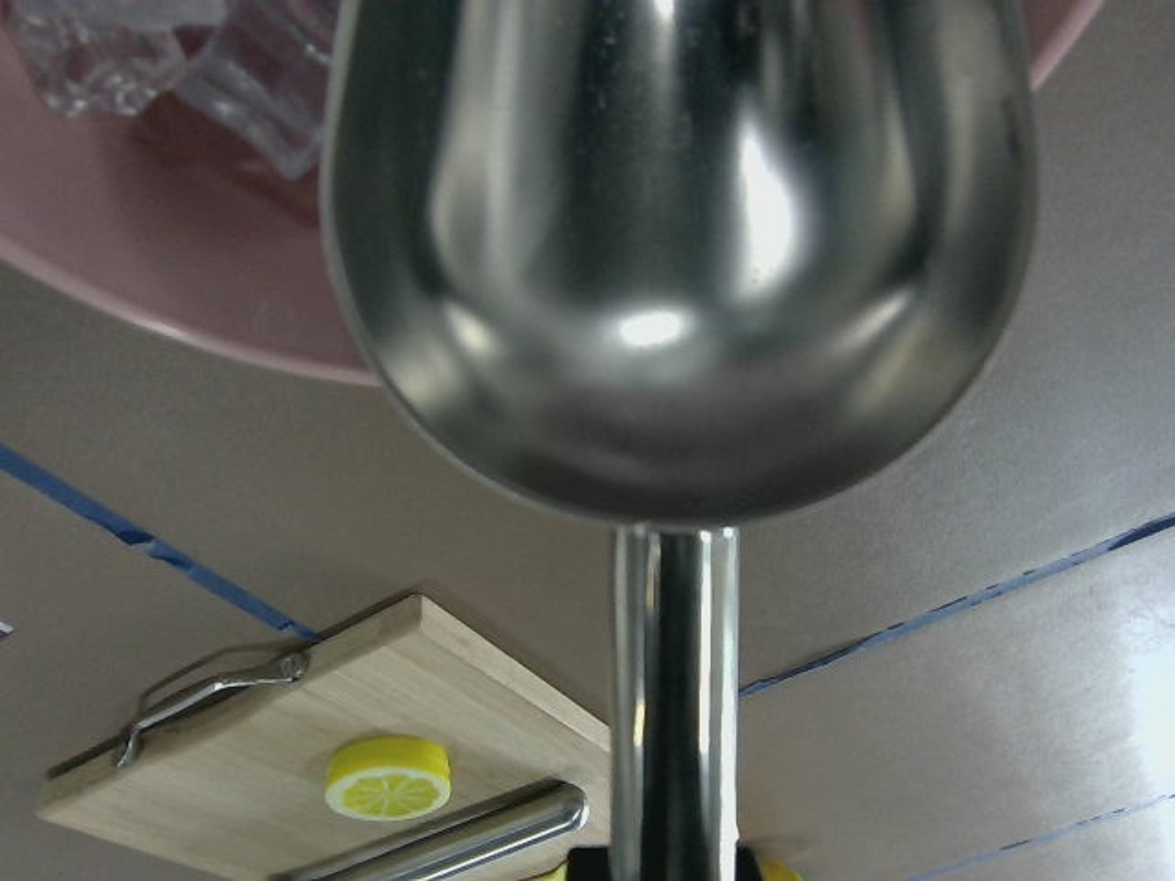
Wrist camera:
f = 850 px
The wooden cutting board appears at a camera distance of 417 mm.
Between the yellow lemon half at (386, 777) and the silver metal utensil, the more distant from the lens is the yellow lemon half.
